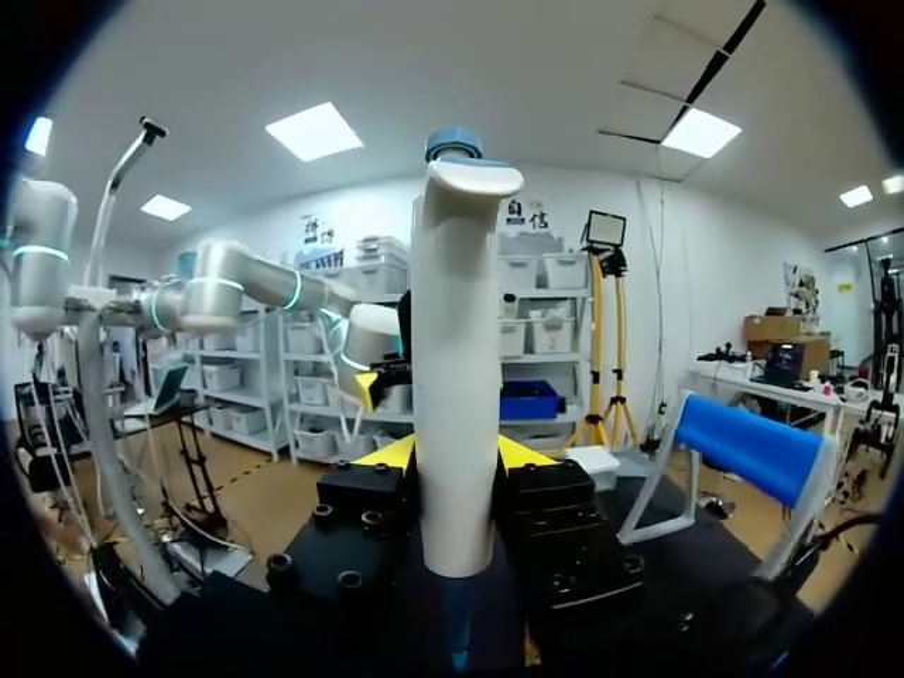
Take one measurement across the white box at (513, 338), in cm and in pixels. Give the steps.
True size ≈ 22.6 cm
Opposite edges: (513, 321), (513, 356)
Size in pixels = 356 - 321 = 35 px
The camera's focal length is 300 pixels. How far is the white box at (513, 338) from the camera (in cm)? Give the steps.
Distance = focal length · true size / size in pixels = 300 · 22.6 / 35 = 193.7 cm
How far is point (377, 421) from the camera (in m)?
2.368
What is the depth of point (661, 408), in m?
2.090
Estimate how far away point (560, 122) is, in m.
1.730
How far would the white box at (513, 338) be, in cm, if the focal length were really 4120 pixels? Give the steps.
Distance = focal length · true size / size in pixels = 4120 · 22.6 / 35 = 2660.3 cm
